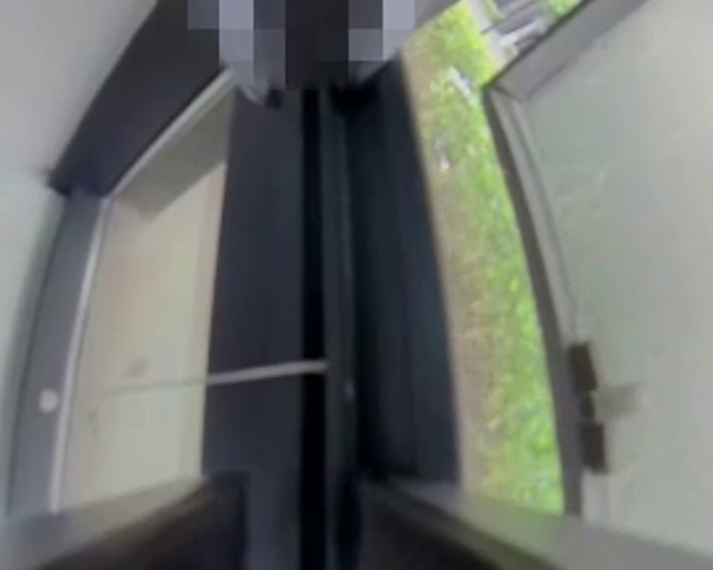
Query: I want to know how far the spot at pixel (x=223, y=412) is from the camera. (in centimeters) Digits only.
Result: 15.0
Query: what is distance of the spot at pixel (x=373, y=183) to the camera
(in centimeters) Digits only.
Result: 14.4
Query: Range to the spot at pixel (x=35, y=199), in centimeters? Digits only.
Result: 66.2
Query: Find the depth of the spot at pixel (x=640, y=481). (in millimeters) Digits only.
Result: 294
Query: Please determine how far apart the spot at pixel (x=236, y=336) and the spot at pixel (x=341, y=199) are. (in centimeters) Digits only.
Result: 6.9
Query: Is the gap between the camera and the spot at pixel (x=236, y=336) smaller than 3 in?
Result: no
